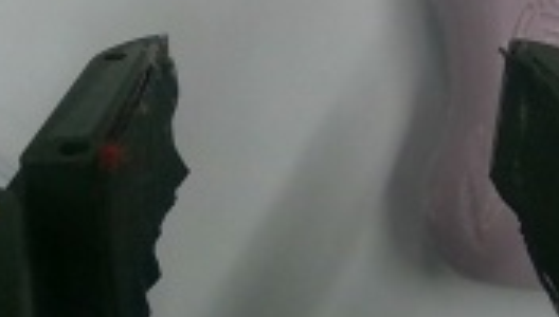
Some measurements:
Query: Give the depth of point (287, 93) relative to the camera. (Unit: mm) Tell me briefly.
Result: 177 mm from the camera.
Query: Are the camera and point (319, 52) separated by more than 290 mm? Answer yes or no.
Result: No
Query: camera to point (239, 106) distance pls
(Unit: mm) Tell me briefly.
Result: Depth: 178 mm.
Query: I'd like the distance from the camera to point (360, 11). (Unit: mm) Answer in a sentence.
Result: Point (360, 11) sits about 179 mm away.
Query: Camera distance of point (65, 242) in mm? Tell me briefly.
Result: Approximately 76 mm.
